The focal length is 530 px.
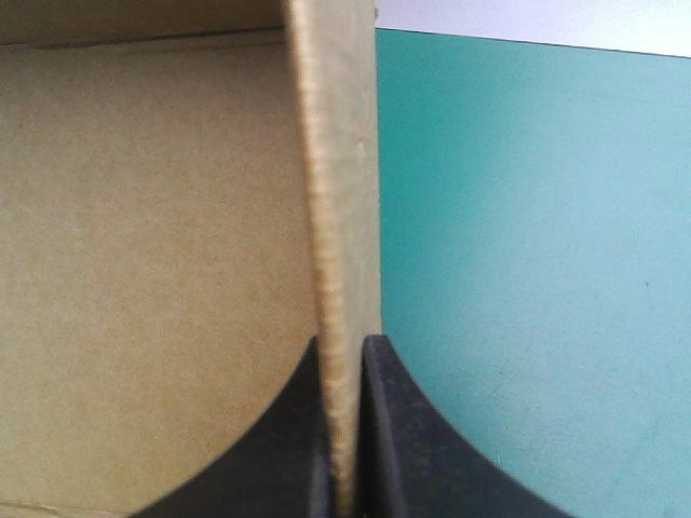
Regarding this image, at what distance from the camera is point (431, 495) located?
0.063 metres

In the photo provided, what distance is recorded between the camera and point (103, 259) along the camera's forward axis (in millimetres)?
191

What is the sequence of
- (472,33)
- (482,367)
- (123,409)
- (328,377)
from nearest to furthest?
(328,377), (123,409), (482,367), (472,33)

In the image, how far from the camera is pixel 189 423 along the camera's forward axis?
18.9cm

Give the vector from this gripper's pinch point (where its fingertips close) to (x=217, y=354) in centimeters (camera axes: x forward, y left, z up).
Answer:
(6.1, 4.5, -0.9)

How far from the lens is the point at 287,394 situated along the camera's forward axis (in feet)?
0.300

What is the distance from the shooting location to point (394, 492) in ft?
0.211

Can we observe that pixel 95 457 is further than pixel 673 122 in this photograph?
No

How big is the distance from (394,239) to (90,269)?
0.934 feet

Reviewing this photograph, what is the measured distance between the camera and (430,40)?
0.548m

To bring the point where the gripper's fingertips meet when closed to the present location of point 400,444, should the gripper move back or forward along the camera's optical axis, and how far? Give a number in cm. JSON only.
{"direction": "back", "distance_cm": 4.6}

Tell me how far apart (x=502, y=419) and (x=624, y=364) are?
0.088 metres

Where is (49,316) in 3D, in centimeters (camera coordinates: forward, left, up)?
(20.1, 11.0, -3.1)

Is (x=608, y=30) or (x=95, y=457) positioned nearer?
(x=95, y=457)

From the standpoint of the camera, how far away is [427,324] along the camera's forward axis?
40.3cm

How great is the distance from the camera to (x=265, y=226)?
174 mm

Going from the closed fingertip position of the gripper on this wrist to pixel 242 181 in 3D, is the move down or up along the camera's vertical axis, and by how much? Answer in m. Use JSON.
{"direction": "up", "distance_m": 0.049}

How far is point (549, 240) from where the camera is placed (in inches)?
16.14

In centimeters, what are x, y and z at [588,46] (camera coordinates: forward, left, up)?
(49.4, -22.5, 17.2)

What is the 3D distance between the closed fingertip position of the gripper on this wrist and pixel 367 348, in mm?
16

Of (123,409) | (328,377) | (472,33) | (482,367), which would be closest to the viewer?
(328,377)

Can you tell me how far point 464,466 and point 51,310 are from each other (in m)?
0.180

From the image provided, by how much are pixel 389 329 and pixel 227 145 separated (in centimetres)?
26.6

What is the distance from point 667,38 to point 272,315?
47.5cm

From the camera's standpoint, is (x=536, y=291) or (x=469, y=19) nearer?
(x=536, y=291)

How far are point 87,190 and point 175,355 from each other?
0.066m

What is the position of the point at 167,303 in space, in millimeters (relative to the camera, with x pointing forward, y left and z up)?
(187, 62, -24)
